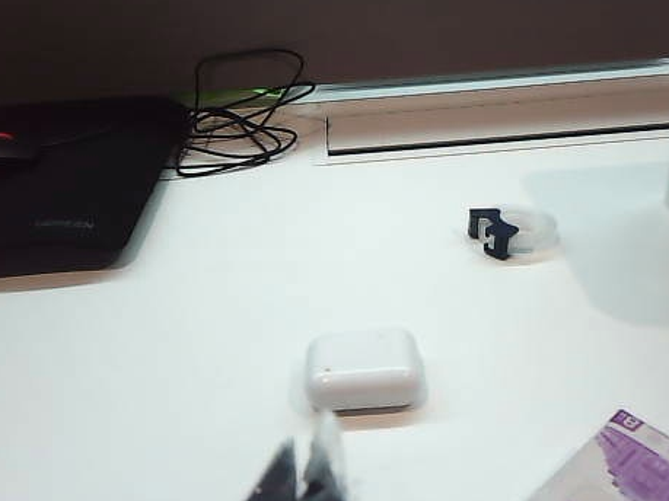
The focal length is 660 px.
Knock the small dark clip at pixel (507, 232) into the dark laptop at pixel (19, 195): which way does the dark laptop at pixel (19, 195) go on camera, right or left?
Left.
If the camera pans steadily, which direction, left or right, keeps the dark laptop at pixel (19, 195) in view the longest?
Left.
